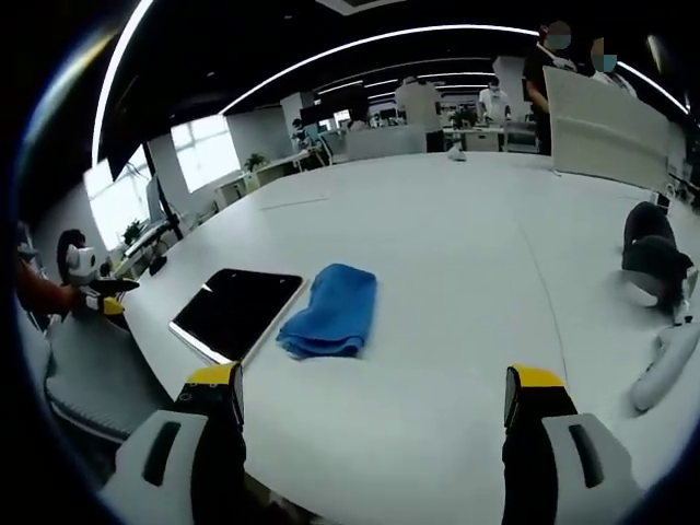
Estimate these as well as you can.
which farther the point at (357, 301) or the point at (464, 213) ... the point at (464, 213)
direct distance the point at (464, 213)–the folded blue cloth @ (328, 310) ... 11.3 inches
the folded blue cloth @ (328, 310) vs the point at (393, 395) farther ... the folded blue cloth @ (328, 310)
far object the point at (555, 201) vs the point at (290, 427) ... the point at (555, 201)
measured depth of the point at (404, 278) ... 10.4 inches
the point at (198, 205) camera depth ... 156.3 inches
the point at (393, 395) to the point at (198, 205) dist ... 215.1 inches
